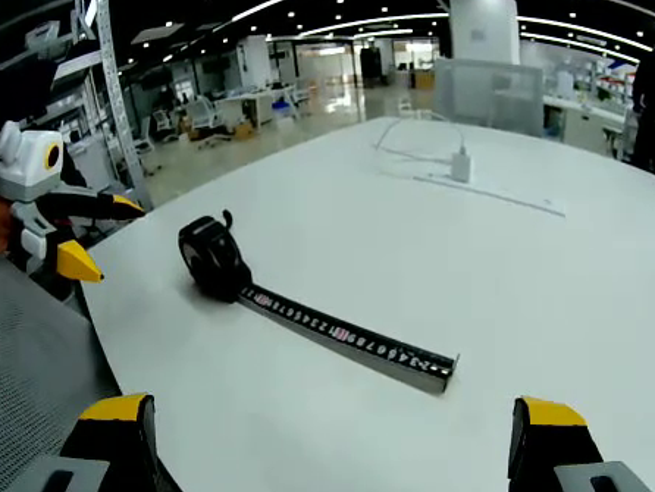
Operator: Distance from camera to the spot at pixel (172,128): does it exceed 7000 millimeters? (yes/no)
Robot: No
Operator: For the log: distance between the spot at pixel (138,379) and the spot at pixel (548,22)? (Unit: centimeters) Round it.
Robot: 662 centimeters
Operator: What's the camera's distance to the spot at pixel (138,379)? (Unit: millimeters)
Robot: 244 millimeters
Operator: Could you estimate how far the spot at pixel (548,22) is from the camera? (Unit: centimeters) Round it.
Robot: 339 centimeters
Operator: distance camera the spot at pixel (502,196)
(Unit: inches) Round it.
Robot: 19 inches
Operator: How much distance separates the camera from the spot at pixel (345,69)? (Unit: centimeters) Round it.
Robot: 492 centimeters
